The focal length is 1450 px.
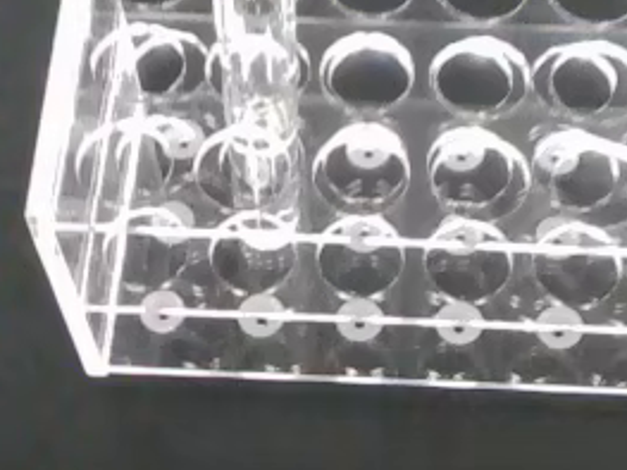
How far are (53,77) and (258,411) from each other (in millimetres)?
95

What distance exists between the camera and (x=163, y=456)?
0.339 meters

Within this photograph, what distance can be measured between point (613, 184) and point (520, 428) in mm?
61

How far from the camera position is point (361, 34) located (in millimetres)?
319

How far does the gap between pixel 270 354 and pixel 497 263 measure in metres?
0.064

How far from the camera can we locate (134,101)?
331 mm

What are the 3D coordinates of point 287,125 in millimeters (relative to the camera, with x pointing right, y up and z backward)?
(-6, 24, -315)

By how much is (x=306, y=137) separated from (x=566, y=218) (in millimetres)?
61

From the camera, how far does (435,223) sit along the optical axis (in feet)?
1.048

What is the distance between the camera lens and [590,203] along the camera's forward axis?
1.073 ft

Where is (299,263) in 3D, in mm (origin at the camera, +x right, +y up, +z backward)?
(-3, -6, -323)

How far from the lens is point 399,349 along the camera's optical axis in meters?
0.347

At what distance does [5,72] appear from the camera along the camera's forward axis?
15.57 inches

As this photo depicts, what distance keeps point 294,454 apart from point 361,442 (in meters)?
0.016

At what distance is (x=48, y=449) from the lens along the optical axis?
1.116 ft

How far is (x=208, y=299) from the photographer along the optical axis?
331 millimetres

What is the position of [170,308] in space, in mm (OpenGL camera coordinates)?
(-32, -17, -328)

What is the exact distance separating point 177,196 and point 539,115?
83 millimetres
